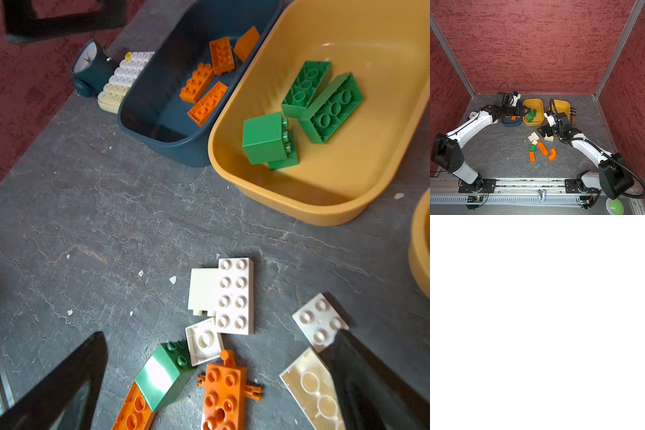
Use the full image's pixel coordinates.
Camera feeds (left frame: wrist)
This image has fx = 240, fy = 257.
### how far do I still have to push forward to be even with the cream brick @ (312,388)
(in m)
Still 0.043 m.

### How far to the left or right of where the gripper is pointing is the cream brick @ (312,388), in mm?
Something like 71 mm to the right.

